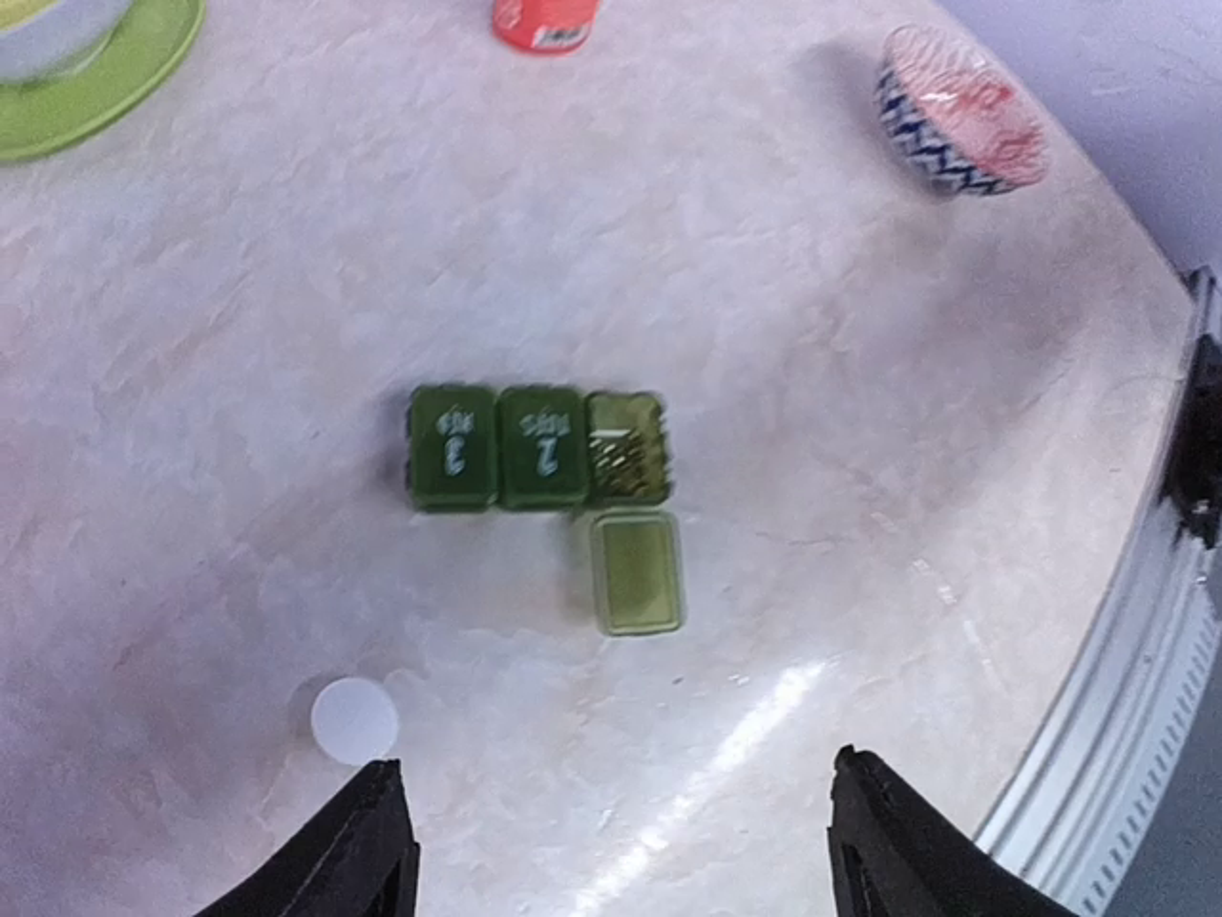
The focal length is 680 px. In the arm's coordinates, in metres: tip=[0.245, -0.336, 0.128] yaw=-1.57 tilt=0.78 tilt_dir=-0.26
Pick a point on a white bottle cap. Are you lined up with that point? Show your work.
White bottle cap: pixel (354, 717)
Where the gripper would land if lowered vertically: (526, 718)
Offset right in the picture ~ -0.058 m
Offset up in the picture ~ -0.001 m
Picture right, in the arm's axes = (cos(yaw), sin(yaw)) = (cos(-1.57), sin(-1.57)) = (0.001, -1.000)
Picture up, in the arm's axes = (-sin(yaw), cos(yaw)) = (1.000, 0.001)
Move = offset right * picture right + offset up * picture up = -0.058 * (0.001, -1.000) + (-0.001) * (1.000, 0.001) = (-0.001, 0.058) m
New position = tip + move = (0.245, -0.336) + (-0.001, 0.058) = (0.244, -0.278) m
Distance to move = sqrt((-0.001)**2 + 0.058**2) = 0.058 m
Lined up (within 0.02 m)? 0.058 >= 0.02, so no
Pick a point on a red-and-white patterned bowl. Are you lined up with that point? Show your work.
Red-and-white patterned bowl: pixel (957, 115)
Where the gripper would land if lowered vertically: (526, 718)
Offset right in the picture ~ 0.257 m
Offset up in the picture ~ 0.325 m
Picture right, in the arm's axes = (cos(yaw), sin(yaw)) = (cos(-1.57), sin(-1.57)) = (0.001, -1.000)
Picture up, in the arm's axes = (-sin(yaw), cos(yaw)) = (1.000, 0.001)
Move = offset right * picture right + offset up * picture up = 0.257 * (0.001, -1.000) + 0.325 * (1.000, 0.001) = (0.325, -0.257) m
New position = tip + move = (0.245, -0.336) + (0.325, -0.257) = (0.570, -0.593) m
Distance to move = sqrt(0.325**2 + (-0.257)**2) = 0.414 m
Lined up (within 0.02 m)? 0.414 >= 0.02, so no
